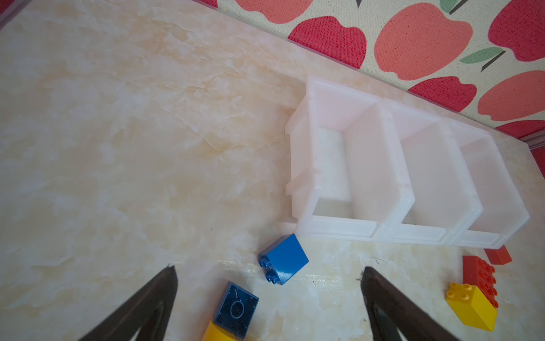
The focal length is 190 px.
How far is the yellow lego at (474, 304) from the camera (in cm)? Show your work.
True span ~ 4.4 cm
Endpoints: (459, 317), (485, 296)
Span in the image = sqrt((485 - 459)**2 + (317 - 296)**2) = 33 px
Distance = focal length * true span / span in the image = 190 * 4.4 / 33 = 25.3 cm
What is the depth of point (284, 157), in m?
0.28
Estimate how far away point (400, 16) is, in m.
0.37
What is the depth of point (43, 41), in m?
0.23
